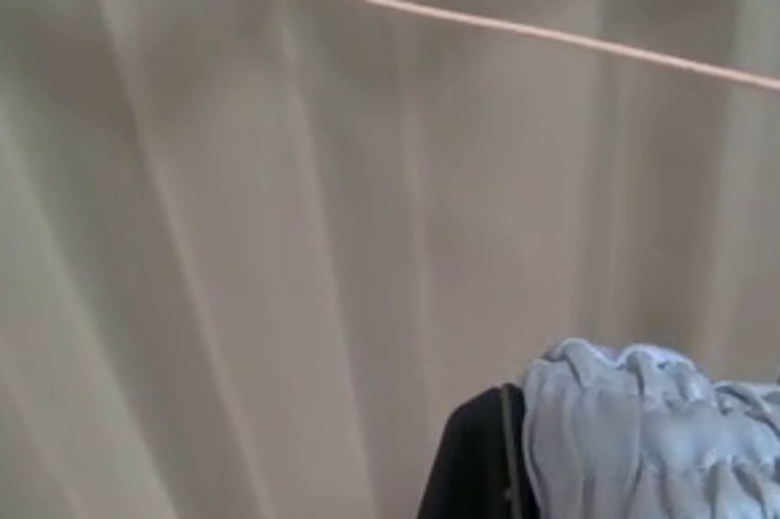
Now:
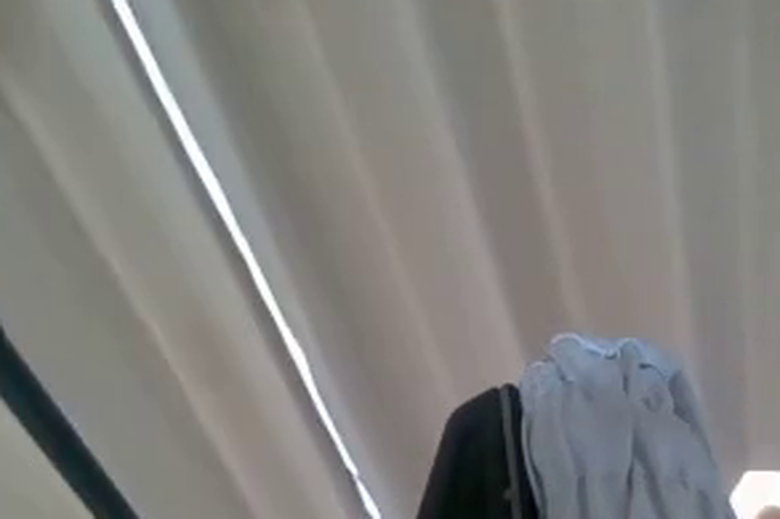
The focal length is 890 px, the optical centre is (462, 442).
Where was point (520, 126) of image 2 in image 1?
[186, 338]
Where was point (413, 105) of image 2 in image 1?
[55, 319]
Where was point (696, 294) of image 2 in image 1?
[383, 498]
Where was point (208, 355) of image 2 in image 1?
out of view
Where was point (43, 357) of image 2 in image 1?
out of view
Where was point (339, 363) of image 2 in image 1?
out of view
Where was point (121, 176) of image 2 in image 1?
out of view
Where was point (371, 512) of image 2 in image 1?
out of view
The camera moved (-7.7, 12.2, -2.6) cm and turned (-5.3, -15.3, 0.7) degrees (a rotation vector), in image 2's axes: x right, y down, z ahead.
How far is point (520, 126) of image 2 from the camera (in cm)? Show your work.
Same point in image 1: (186, 338)
Lens distortion: small
With the camera's turn undone = (186, 338) rotated by (5.3, 15.3, -0.7) degrees = (428, 261)
Disparity in y = 261 - 126 = 135 px
Pixels from centre = 261 - 442 = -181 px
Depth = (focal length * move down - pixels from centre * move ahead) / disparity = (890 * 12.2 - (-181) * (-2.6)) / 135 = (10858 - 470.6) / 135 = 10387.4 / 135 = 76.9 cm
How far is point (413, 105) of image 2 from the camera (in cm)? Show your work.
Same point in image 1: (55, 319)
Lens distortion: small
With the camera's turn undone = (55, 319) rotated by (5.3, 15.3, -0.7) degrees = (311, 250)
Disparity in y = 250 - 105 = 145 px
Pixels from centre = 250 - 442 = -192 px
Depth = (focal length * move down - pixels from centre * move ahead) / disparity = (890 * 12.2 - (-192) * (-2.6)) / 145 = (10858 - 499.2) / 145 = 10358.8 / 145 = 71.4 cm
